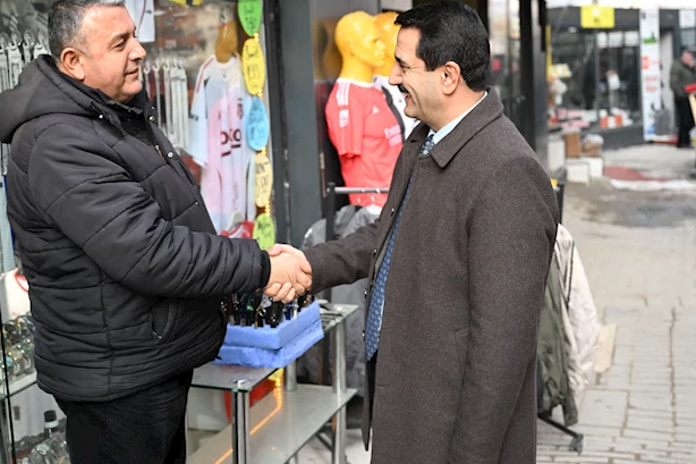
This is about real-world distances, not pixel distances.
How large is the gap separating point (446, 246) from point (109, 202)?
0.88 m

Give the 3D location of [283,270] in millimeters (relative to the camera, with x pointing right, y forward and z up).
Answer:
(-203, 2888, -122)

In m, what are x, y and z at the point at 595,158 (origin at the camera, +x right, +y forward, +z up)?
(4.49, 16.66, 1.34)

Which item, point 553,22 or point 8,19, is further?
point 553,22

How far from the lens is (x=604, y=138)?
20.6 metres

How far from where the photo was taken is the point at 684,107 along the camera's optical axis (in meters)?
19.6

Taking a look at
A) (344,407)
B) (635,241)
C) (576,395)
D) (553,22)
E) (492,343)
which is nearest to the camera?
(492,343)

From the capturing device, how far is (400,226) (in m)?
2.58

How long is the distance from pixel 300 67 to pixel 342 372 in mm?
1963

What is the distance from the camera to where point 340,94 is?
5457 millimetres

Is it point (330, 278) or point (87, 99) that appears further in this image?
point (330, 278)

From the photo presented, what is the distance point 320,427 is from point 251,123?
6.19 ft

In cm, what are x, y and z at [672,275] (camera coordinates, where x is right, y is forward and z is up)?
(317, 905, -42)

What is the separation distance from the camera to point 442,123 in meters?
2.56

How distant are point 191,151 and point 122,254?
220 centimetres

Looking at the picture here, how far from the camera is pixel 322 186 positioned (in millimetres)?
5375

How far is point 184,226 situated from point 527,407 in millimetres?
1086

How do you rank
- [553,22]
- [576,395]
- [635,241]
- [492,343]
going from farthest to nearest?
[553,22]
[635,241]
[576,395]
[492,343]

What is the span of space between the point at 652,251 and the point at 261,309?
7.65m

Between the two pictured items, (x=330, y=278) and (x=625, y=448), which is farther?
(x=625, y=448)

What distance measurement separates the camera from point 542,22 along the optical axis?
42.4ft

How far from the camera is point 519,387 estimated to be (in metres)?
2.41

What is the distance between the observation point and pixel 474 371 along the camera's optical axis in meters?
2.37
